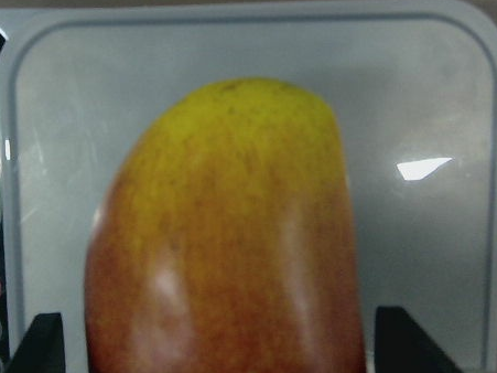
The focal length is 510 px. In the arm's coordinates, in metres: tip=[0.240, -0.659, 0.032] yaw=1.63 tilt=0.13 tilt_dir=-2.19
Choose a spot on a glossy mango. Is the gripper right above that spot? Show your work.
Glossy mango: at (223, 296)
Spot straight below the gripper: (218, 289)
Gap right in the image ≈ 0.004 m
Gap up in the image ≈ 0.027 m
Image right, in the arm's axes = (cos(yaw), sin(yaw)) = (cos(1.63), sin(1.63)) = (-0.059, 0.998)
Image up, in the arm's axes = (-sin(yaw), cos(yaw)) = (-0.998, -0.059)
Move = gap right × image right + gap up × image up = 0.004 × (-0.059, 0.998) + 0.027 × (-0.998, -0.059) = (-0.027, 0.002) m
New position = tip + move = (0.240, -0.659) + (-0.027, 0.002) = (0.213, -0.657) m
Length of the move = √((-0.027)² + 0.002²) = 0.027 m
Lined up (within 0.02 m)? 0.027 ≥ 0.02, so no
